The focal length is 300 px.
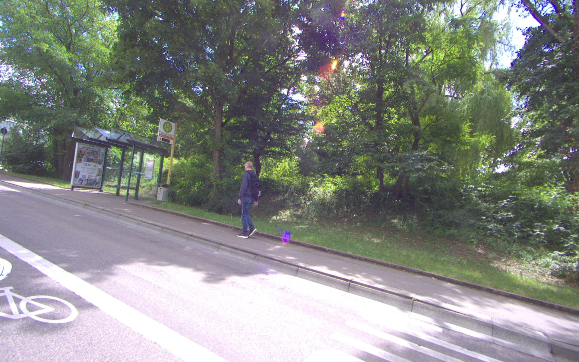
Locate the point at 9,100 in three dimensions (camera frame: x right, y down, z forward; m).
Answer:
(-14.93, -4.56, 15.82)

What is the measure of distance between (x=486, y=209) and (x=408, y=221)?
8.81 ft

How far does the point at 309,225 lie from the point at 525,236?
23.7 ft

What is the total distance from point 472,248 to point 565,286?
2.86 meters

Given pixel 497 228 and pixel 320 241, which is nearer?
pixel 320 241

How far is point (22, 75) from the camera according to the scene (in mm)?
18122

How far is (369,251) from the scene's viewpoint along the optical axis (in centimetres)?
778

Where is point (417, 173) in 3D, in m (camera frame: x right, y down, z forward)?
(4.21, -0.51, 9.87)

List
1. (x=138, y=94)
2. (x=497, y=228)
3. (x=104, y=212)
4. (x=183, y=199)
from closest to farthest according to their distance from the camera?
(x=104, y=212), (x=497, y=228), (x=138, y=94), (x=183, y=199)

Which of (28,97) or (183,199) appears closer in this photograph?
(183,199)

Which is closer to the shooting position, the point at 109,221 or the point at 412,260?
the point at 412,260

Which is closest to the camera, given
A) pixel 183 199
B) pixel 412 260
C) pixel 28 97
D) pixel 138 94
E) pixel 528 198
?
pixel 412 260

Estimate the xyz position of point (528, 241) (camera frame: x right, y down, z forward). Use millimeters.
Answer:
(7588, 1618, 9507)

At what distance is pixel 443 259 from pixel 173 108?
14.2 m

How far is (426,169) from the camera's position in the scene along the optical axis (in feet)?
31.6

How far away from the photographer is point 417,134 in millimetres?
12582

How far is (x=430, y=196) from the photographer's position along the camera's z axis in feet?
42.5

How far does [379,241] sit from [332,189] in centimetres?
634

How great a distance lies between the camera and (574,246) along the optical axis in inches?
342

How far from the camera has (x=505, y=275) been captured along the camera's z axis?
709cm

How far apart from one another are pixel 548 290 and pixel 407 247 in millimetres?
3865

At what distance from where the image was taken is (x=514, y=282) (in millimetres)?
6315

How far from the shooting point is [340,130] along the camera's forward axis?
12.1 metres
